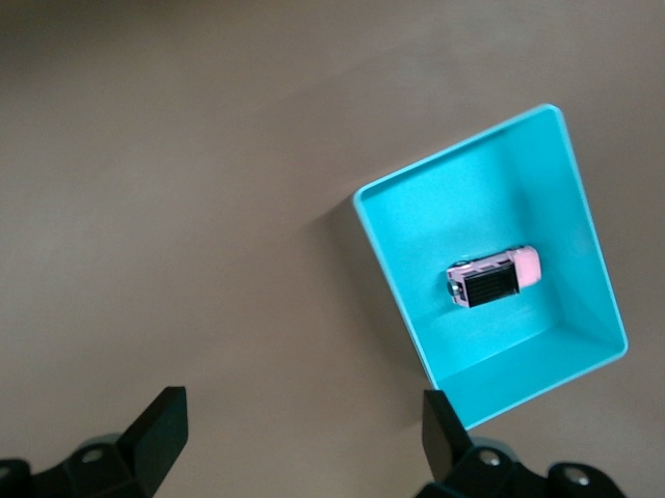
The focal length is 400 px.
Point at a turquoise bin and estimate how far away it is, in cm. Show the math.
Location: (504, 189)
Edges: (452, 146), (555, 385)
Span in the image = sqrt((555 - 452)^2 + (385 - 146)^2) = 260 px
Physical span: about 32.9 cm
Distance from the camera = focal length * physical span / span in the image = 400 * 32.9 / 260 = 50.6 cm
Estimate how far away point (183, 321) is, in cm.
52.0
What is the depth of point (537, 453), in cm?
62.3
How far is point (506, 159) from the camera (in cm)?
53.6
